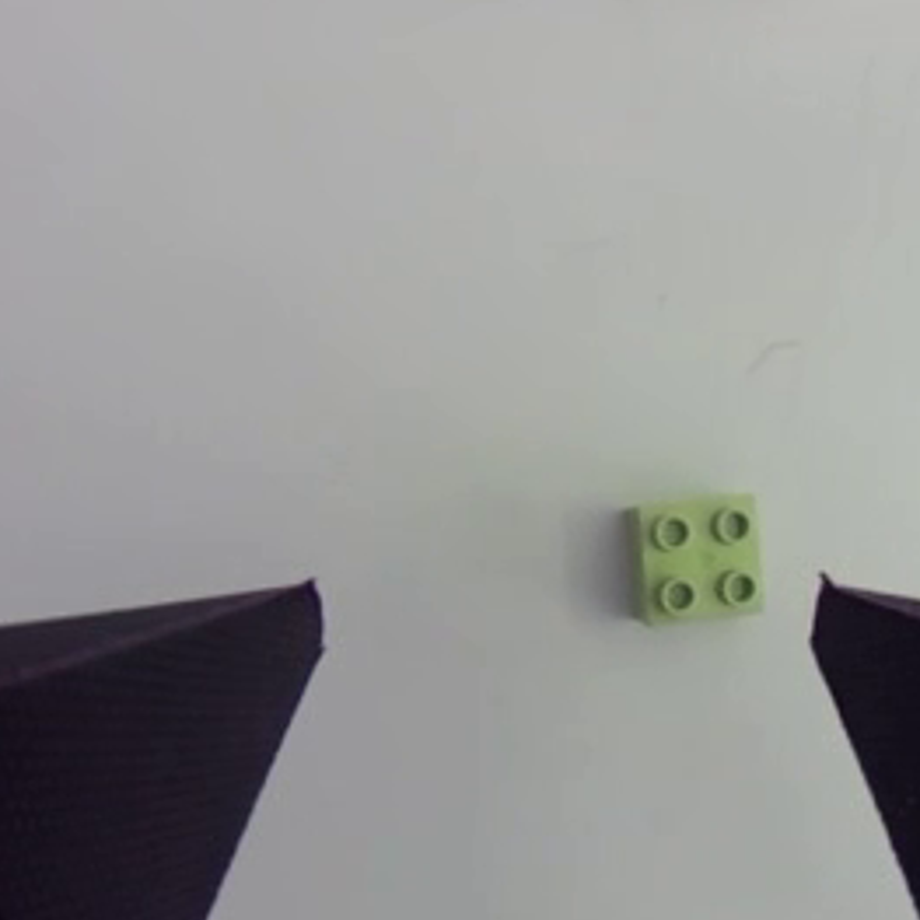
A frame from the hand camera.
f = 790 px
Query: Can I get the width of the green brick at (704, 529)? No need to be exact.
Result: Around 3 cm.
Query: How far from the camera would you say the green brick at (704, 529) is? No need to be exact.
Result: Around 20 cm.
